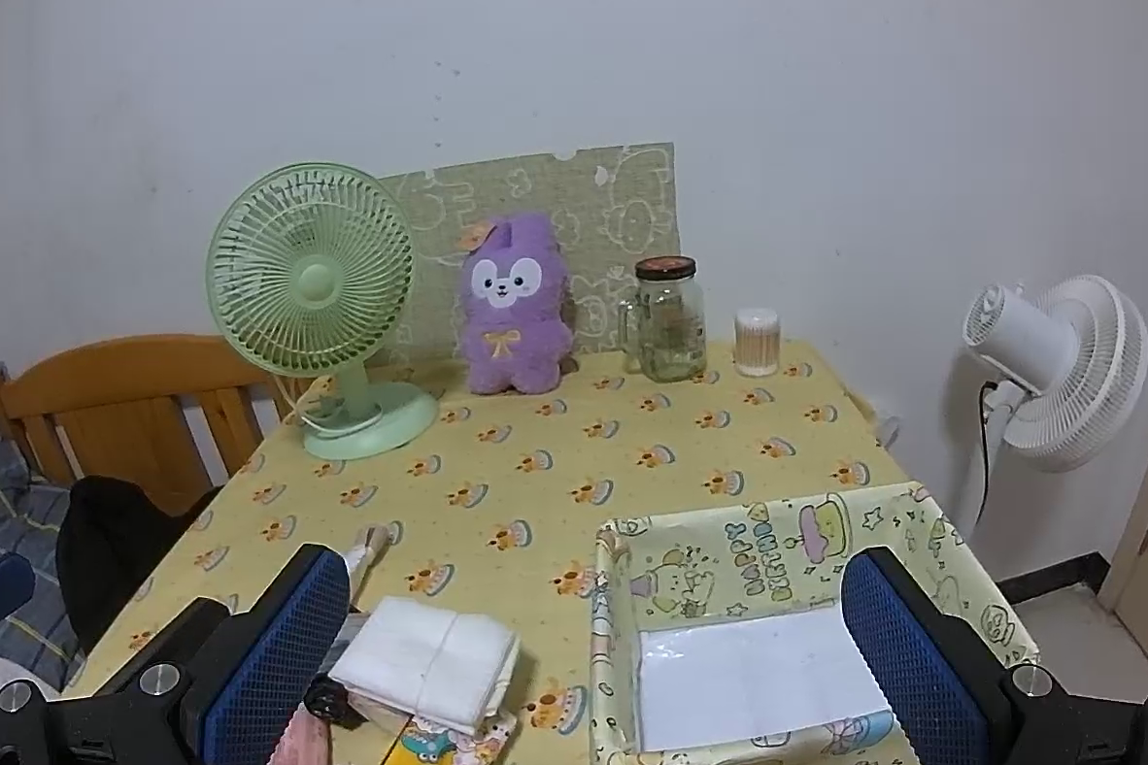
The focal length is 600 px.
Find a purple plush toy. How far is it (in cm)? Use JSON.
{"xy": [514, 306], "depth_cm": 70.7}
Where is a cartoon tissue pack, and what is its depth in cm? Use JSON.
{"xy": [444, 762], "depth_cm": 25.6}
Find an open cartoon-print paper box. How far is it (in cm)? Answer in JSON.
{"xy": [774, 675], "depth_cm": 30.9}
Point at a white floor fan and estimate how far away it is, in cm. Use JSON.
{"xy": [1056, 374], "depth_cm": 62.4}
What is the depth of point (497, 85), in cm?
69.4
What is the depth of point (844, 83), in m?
0.68
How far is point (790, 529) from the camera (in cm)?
32.3
